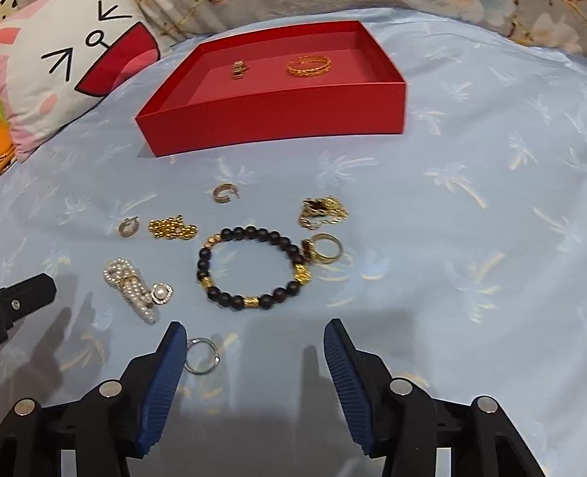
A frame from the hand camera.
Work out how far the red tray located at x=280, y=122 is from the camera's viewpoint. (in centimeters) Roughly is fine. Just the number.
25
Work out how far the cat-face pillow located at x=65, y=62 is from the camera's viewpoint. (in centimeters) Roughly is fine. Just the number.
36
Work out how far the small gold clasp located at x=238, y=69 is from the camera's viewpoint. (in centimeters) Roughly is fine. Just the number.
37
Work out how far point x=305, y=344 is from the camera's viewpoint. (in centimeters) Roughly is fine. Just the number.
15
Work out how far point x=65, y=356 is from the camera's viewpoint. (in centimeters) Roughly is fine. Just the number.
15
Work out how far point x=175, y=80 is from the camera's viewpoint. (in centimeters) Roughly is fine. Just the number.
32
